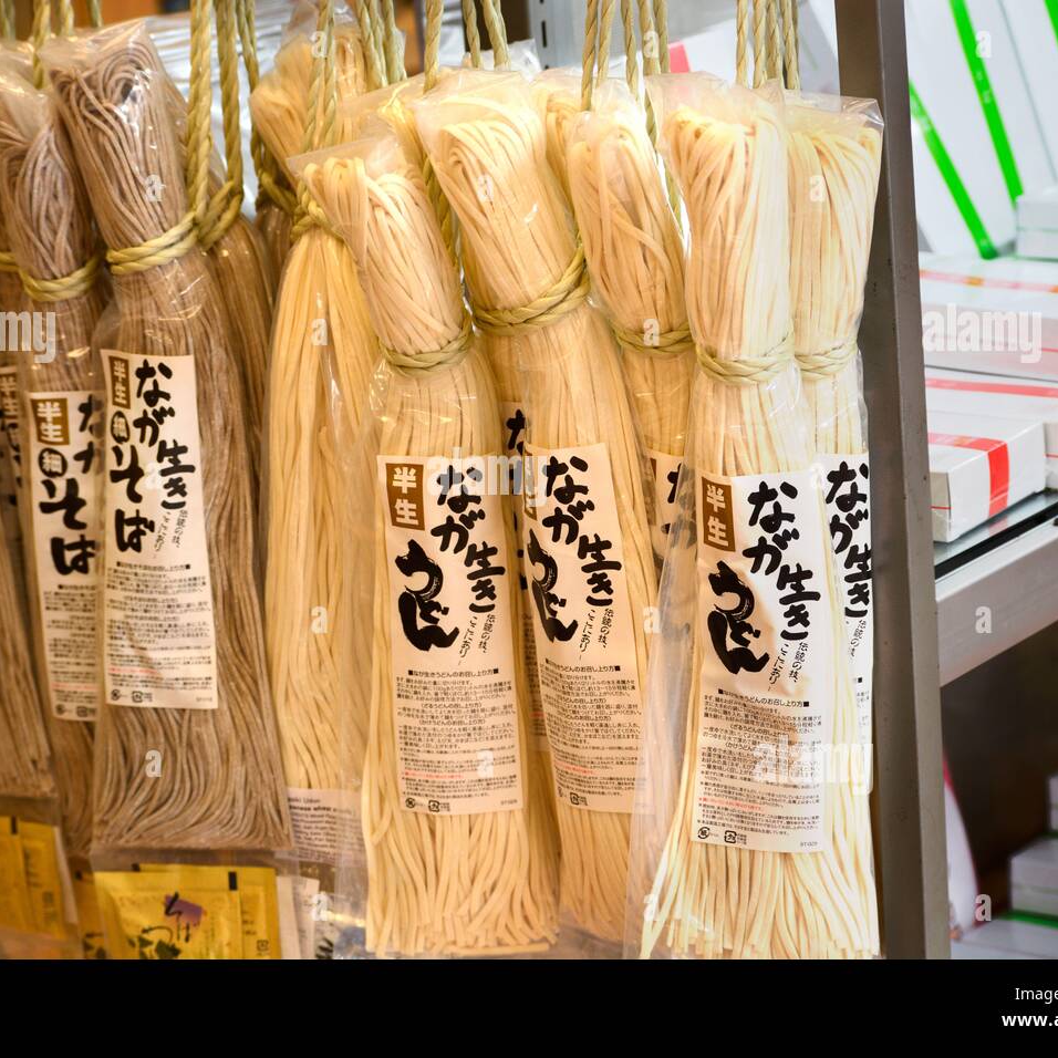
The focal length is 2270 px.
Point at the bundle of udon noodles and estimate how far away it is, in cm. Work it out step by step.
Position in the image: (749, 593)
Edges: (721, 82), (756, 953)
Size in pixels = √((756 − 721)² + (953 − 82)²) = 872 px
Real size ≈ 38.6 cm
Depth = focal length × real size / size in pixels = 2270 × 38.6 / 872 = 100.5 cm
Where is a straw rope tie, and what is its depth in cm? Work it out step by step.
Position in the image: (539, 304)
Edges: (486, 333), (587, 277)
Size in pixels = √((587 − 486)² + (333 − 277)²) = 115 px
Real size ≈ 5.2 cm
Depth = focal length × real size / size in pixels = 2270 × 5.2 / 115 = 102.6 cm
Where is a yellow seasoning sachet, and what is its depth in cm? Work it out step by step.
Position in the image: (168, 914)
Edges: (99, 903), (241, 927)
Size in pixels = √((241 − 99)² + (927 − 903)²) = 144 px
Real size ≈ 7.4 cm
Depth = focal length × real size / size in pixels = 2270 × 7.4 / 144 = 116.7 cm
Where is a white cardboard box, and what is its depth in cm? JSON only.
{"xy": [1047, 406], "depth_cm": 121.2}
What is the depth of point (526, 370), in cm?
103.9
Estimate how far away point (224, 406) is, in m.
1.111
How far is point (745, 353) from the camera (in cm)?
98.2
